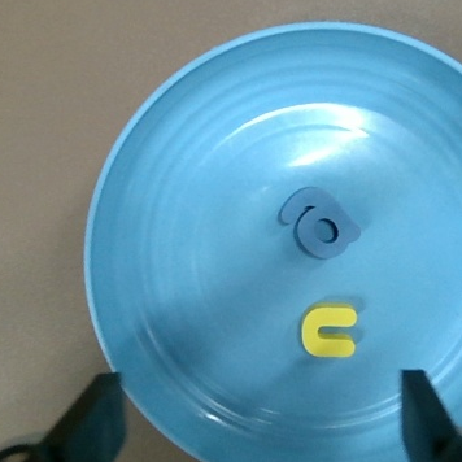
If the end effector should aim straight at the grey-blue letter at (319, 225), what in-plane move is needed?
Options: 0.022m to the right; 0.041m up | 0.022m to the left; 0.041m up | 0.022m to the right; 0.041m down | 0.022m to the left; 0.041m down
0.022m to the right; 0.041m up

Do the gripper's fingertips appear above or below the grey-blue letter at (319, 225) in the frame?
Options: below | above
below

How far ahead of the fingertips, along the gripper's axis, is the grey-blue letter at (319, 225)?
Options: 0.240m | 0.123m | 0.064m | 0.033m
0.064m

